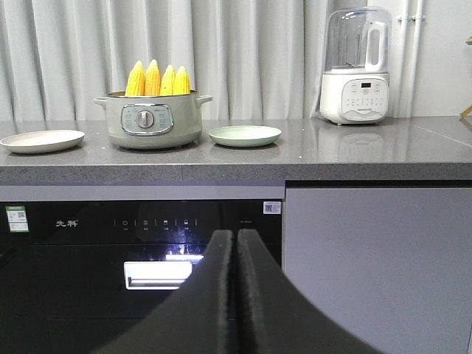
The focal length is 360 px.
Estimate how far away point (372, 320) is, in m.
0.893
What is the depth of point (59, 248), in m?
0.867
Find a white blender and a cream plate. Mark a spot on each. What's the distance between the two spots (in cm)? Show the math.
White blender: at (355, 81), depth ~ 114.0 cm
Cream plate: at (243, 139), depth ~ 89.7 cm
Offset in the image plane ~ 40.2 cm
Depth offset = 114.0 - 89.7 = 24.3 cm
Straight-line distance = sqrt(offset in the image plane**2 + depth offset**2) = sqrt(40.2**2 + 24.3**2) = 47.0 cm
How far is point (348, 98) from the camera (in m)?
1.155
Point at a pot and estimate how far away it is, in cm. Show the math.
Location: (143, 122)
Opposite edges: (153, 95), (153, 148)
Size in pixels = 148 - 95 = 53 px
Actual size ~ 12.4 cm
Depth = focal length * actual size / size in pixels = 360 * 12.4 / 53 = 84.2 cm
